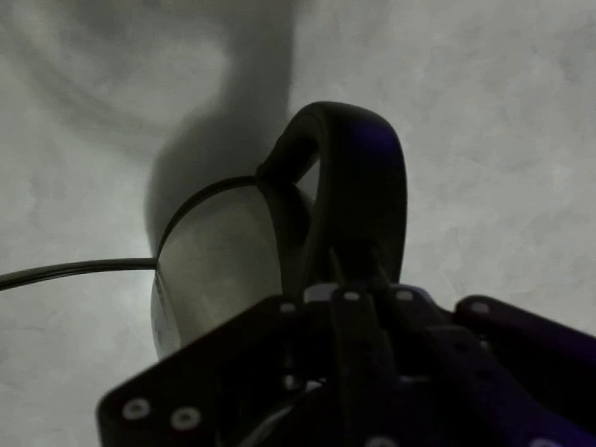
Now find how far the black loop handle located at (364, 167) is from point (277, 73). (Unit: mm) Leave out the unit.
216
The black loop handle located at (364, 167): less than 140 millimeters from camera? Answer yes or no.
No.
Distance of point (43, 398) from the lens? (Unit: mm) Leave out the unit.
395
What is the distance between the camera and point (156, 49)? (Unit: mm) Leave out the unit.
347
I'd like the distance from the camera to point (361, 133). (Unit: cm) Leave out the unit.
19.2
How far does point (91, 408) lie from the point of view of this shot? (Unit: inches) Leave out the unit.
16.0
